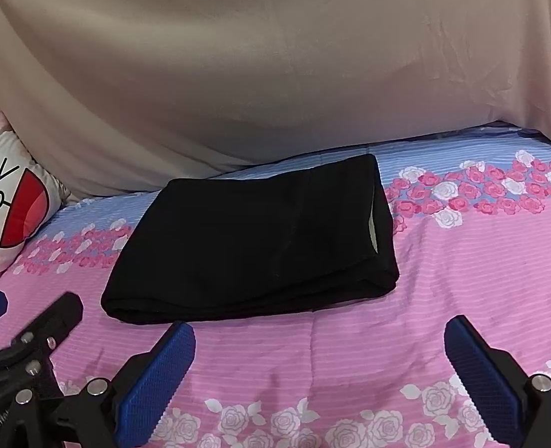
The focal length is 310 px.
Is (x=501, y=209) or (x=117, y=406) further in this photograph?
(x=501, y=209)

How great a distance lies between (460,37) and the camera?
27.0 cm

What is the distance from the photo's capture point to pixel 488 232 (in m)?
0.264

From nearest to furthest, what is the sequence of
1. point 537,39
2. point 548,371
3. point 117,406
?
point 117,406 < point 548,371 < point 537,39

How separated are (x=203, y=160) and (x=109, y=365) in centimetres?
34.5

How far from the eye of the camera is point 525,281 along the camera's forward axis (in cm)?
20.2

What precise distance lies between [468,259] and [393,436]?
17.6 centimetres

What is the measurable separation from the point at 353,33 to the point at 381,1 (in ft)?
0.166

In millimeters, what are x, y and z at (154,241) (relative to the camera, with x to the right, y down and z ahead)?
(-128, 18, 309)

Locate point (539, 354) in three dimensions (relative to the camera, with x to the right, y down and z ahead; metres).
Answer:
(0.188, 0.095, 0.148)

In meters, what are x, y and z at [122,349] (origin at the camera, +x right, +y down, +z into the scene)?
(-0.157, 0.122, 0.265)

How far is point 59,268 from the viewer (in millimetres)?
437

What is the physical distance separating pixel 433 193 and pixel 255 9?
302 millimetres

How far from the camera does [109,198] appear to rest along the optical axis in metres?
0.603

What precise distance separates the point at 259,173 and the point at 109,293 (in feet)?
0.975

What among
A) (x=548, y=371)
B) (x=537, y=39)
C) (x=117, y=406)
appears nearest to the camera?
(x=117, y=406)

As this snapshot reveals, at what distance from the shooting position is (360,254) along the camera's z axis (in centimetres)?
21.5

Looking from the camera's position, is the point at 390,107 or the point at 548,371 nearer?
the point at 548,371

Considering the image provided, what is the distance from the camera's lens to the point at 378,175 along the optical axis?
11.88 inches

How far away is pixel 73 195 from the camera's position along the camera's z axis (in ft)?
2.125

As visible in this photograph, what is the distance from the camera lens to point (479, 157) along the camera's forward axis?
36.8cm

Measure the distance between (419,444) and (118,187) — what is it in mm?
634

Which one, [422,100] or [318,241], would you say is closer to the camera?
[318,241]
